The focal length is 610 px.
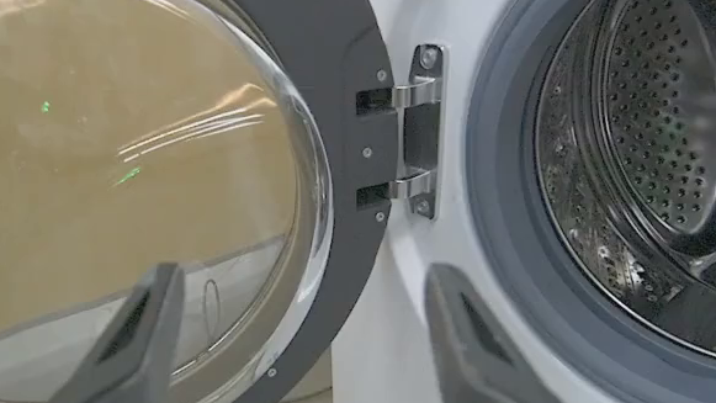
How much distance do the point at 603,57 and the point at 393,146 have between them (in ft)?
1.400

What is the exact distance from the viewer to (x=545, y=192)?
1.686 ft

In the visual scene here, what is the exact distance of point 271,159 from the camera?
379 mm

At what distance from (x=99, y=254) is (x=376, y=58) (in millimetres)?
230

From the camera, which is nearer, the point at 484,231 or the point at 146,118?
the point at 146,118

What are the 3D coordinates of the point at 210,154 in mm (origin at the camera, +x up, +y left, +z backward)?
(28, 90, -361)

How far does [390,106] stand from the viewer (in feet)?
1.515

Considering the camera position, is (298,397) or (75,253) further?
(298,397)

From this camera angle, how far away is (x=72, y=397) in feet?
0.247

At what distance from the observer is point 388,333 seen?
1.855 ft

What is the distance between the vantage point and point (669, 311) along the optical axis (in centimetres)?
68.1

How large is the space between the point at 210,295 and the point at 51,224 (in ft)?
0.351

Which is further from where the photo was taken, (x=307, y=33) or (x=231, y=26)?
(x=307, y=33)

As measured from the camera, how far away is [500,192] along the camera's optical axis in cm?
47.2

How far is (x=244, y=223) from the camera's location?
1.252 feet

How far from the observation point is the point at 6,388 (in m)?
0.329

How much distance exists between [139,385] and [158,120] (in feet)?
0.939

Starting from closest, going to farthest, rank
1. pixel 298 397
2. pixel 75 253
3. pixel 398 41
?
pixel 75 253 → pixel 398 41 → pixel 298 397

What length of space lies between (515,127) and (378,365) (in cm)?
26.5

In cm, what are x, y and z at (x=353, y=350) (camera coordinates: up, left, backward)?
(-15.3, 0.5, -61.2)

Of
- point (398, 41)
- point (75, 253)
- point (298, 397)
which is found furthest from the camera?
point (298, 397)

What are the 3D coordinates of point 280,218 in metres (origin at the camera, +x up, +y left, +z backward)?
(-0.012, 0.051, -0.391)

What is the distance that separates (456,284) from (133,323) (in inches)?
2.10
